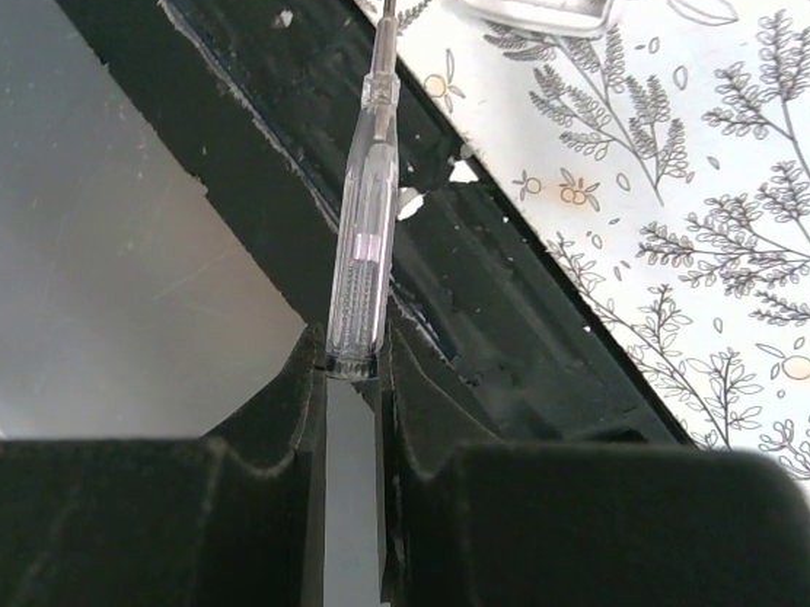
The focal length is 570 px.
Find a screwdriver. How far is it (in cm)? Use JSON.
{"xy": [372, 171], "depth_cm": 13.2}
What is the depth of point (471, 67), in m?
0.21
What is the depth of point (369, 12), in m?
0.21
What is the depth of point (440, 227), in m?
0.24
